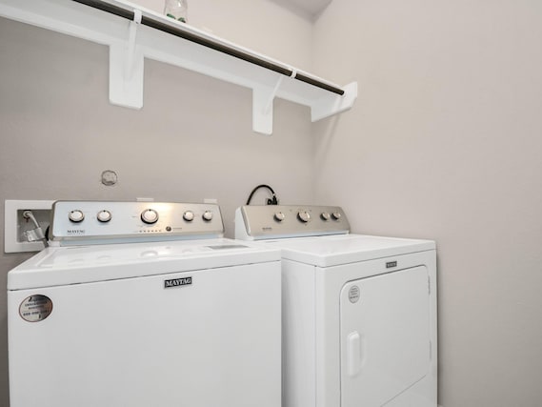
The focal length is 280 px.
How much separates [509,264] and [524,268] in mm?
46

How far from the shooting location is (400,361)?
105 centimetres

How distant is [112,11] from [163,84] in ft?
1.29

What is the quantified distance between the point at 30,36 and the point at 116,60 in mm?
308

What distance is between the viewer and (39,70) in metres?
1.20

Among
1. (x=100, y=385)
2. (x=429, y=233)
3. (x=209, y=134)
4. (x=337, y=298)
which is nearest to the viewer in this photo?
(x=100, y=385)

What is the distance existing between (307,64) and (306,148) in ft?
2.07

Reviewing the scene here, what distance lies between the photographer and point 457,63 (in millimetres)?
1203

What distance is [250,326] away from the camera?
828 millimetres

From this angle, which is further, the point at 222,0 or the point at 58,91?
the point at 222,0

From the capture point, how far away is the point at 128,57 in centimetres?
129

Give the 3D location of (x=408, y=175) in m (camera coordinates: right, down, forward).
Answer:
(0.71, -0.14, 1.40)

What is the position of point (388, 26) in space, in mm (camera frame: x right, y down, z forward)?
(655, -988, 1511)

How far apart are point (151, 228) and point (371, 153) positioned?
1.23 metres

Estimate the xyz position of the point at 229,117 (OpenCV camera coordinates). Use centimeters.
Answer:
(-25, -51, 166)

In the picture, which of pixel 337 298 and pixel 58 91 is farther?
pixel 58 91

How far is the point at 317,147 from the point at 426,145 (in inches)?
31.5

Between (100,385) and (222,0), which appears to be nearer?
(100,385)

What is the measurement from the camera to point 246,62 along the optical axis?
151cm

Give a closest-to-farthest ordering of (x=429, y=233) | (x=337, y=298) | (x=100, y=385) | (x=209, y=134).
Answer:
1. (x=100, y=385)
2. (x=337, y=298)
3. (x=429, y=233)
4. (x=209, y=134)

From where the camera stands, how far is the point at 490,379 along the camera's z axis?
42.8 inches

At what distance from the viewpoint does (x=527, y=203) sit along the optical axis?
3.27ft

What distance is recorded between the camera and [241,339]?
0.81 metres
